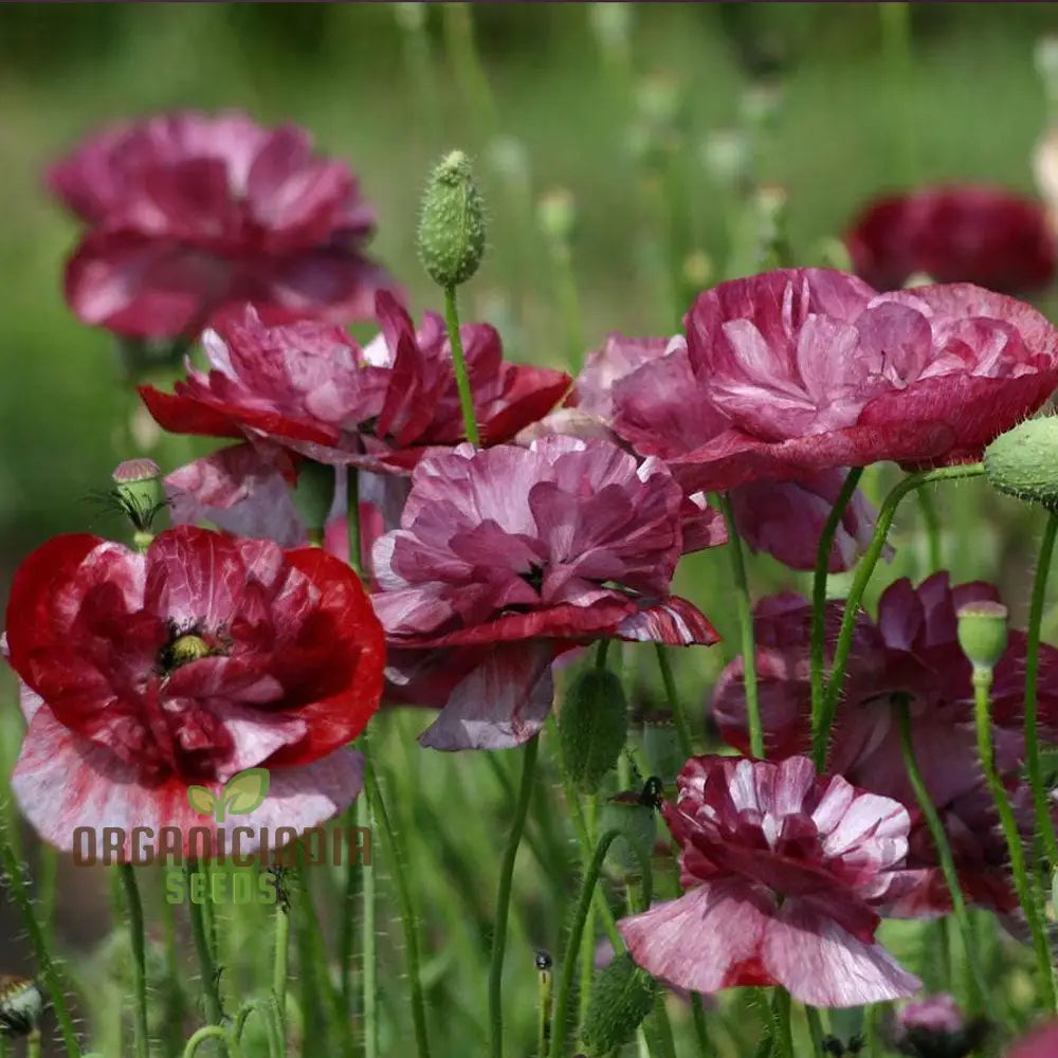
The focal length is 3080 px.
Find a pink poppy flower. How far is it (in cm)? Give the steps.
Location: (352, 388)
Opposite edges: (140, 388), (565, 388)
Apparent size = 565 - 140 = 425 px
Actual size ≈ 6.5 cm
Distance from the camera = focal length × actual size / apparent size = 3080 × 6.5 / 425 = 47.1 cm
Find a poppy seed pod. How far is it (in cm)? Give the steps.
Location: (452, 222)
Opposite edges: (450, 286), (454, 150)
Apparent size = √((454 - 450)² + (286 - 150)²) = 136 px
Actual size ≈ 2.1 cm
Distance from the camera = focal length × actual size / apparent size = 3080 × 2.1 / 136 = 47.6 cm
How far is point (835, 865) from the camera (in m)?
0.411
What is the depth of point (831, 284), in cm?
45.6
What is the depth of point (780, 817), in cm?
41.7
